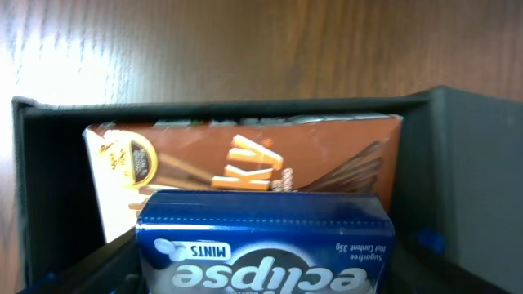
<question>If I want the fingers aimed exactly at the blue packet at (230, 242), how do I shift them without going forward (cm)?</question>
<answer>0.8 centimetres left, 1.5 centimetres up</answer>
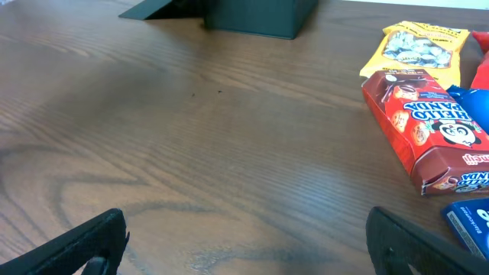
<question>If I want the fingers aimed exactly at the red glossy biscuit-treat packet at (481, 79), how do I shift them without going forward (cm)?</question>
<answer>28.2 centimetres right, 1.1 centimetres up</answer>
